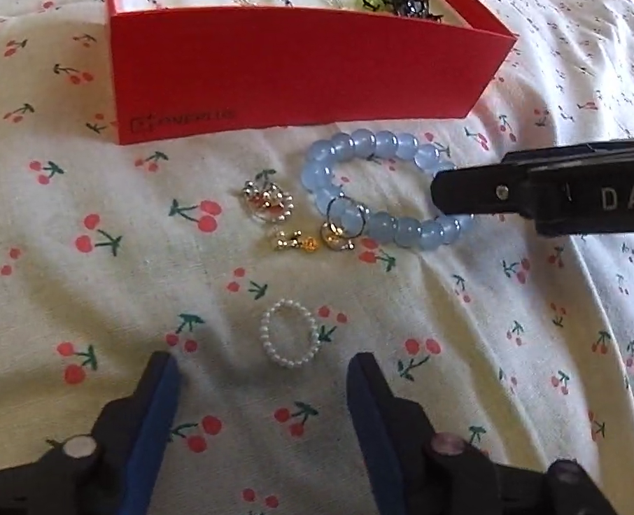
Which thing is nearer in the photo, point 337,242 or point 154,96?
point 154,96

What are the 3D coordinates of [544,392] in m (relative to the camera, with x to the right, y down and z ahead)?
(0.091, 0.052, 0.147)

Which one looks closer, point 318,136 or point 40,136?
point 40,136

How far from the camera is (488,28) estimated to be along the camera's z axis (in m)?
0.183

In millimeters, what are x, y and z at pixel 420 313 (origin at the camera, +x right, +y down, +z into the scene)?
(37, 20, 150)

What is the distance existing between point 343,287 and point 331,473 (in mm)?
62

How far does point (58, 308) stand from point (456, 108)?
7.82 inches

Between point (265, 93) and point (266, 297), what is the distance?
76 millimetres

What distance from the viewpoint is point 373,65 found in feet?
0.521

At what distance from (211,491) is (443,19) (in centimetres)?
23.0

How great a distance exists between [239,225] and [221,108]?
0.152ft

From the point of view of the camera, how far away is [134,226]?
129 millimetres

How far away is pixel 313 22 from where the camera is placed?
0.426 feet

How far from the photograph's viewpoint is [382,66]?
0.161 metres

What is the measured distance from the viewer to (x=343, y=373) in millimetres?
133

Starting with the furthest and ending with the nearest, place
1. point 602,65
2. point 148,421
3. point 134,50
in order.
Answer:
point 602,65 > point 134,50 > point 148,421

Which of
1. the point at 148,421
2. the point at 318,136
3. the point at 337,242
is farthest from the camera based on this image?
the point at 318,136

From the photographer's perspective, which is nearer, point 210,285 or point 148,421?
point 148,421

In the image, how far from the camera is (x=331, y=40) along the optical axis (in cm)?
14.0

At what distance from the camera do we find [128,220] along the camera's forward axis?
0.422 feet

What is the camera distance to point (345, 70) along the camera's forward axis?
0.513 feet

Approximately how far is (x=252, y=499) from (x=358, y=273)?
0.083m

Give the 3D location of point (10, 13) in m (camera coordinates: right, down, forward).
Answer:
(-0.158, -0.133, 0.158)
